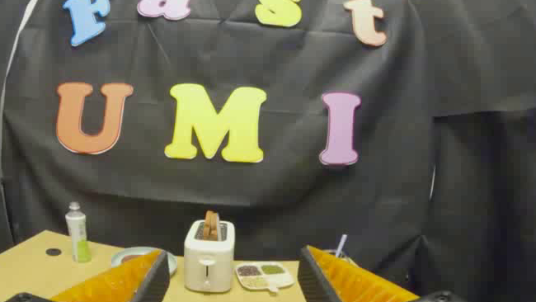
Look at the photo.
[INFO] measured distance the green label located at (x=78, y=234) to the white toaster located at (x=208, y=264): 39.7 centimetres.
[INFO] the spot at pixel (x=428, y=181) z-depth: 96.1 centimetres.
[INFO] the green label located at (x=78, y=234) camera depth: 56.8 centimetres.
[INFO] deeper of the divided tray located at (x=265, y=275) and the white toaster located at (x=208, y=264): The divided tray.
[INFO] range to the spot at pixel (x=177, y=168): 85.5 centimetres.
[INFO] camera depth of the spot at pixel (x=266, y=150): 90.9 centimetres.
